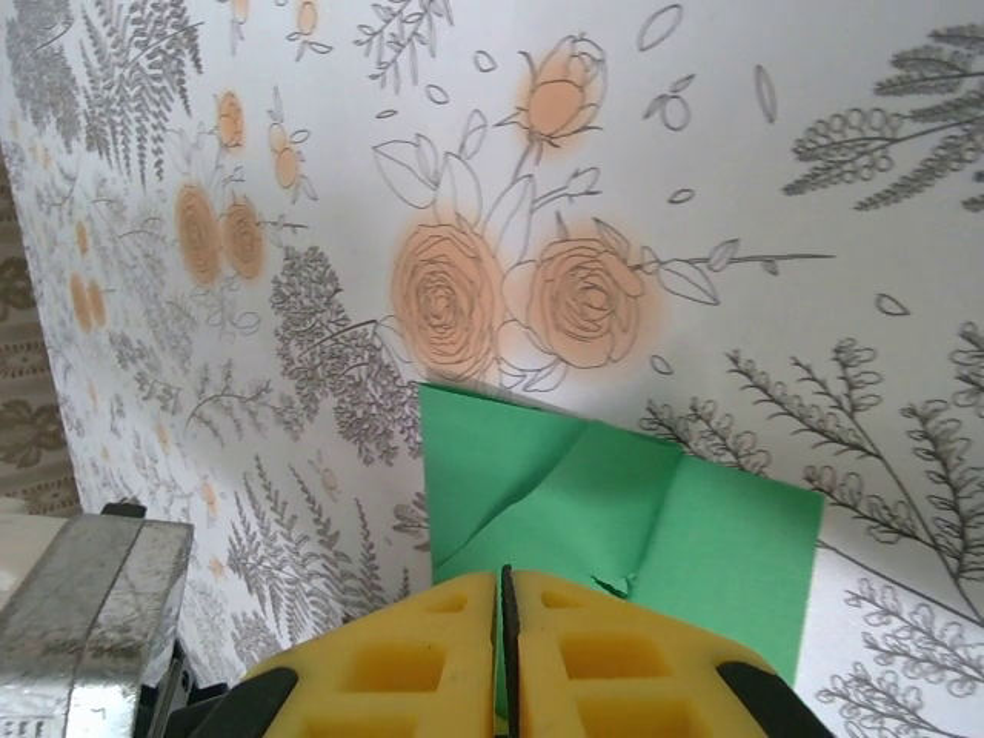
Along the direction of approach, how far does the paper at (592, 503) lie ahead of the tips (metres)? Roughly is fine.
0.03 m.
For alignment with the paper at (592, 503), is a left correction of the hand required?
No.
